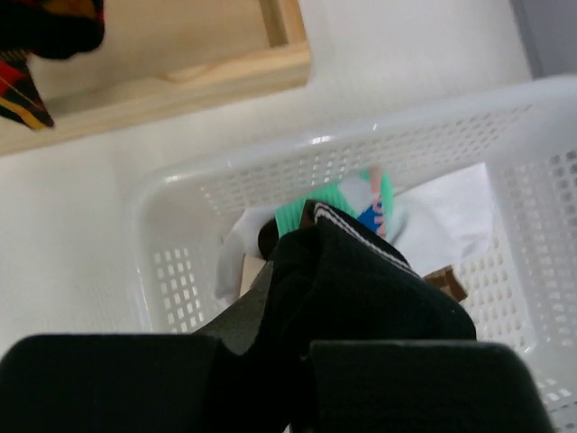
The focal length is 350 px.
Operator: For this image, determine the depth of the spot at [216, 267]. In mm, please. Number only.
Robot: 299
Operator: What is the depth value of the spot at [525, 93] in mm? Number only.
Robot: 242
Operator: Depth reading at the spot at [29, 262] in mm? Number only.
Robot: 317
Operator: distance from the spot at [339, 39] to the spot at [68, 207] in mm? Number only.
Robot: 301
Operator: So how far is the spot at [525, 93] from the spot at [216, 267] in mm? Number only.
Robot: 265
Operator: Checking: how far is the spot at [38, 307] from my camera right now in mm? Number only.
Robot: 315
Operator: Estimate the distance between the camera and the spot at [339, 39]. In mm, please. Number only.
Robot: 342
